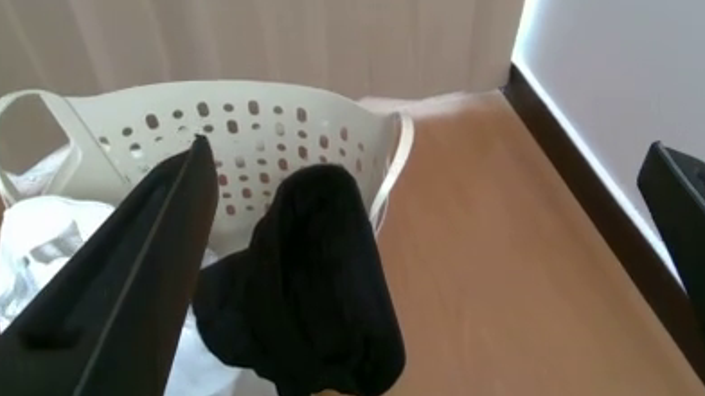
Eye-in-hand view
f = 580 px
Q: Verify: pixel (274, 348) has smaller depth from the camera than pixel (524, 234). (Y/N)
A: Y
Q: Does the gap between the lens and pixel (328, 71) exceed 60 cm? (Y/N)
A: Y
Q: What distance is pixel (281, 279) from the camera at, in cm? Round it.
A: Around 52 cm.
